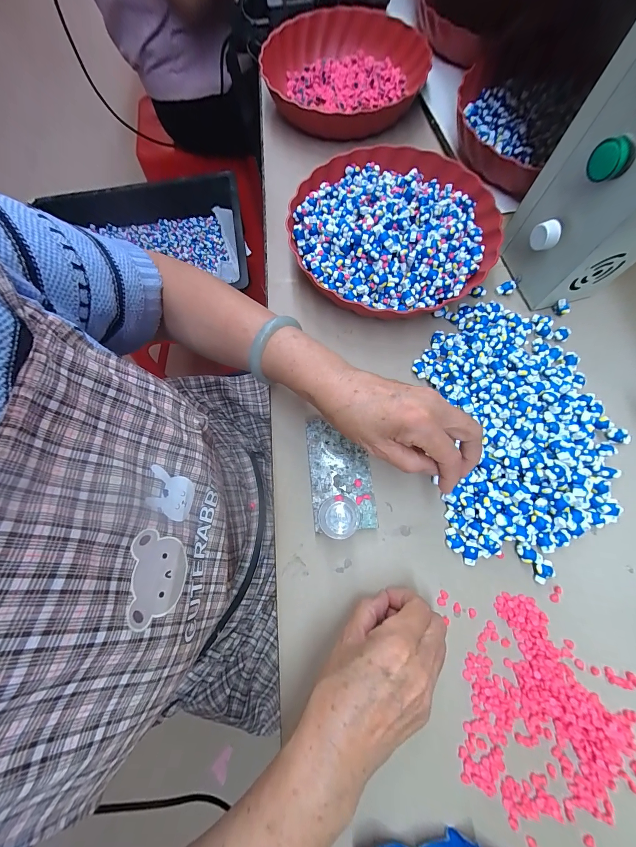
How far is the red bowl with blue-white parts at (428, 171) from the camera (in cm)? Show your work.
Opposite edges: (286, 231), (503, 231)
Real span ~ 26.5 cm
Span in pixels = 503 - 286 = 217 px
Focal length ~ 300 px
Depth = focal length * real span / span in pixels = 300 * 26.5 / 217 = 36.6 cm
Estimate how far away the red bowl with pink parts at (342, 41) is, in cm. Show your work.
Opposite edges: (258, 62), (432, 62)
Real span ~ 27.9 cm
Span in pixels = 432 - 258 = 174 px
Depth = focal length * real span / span in pixels = 300 * 27.9 / 174 = 48.1 cm
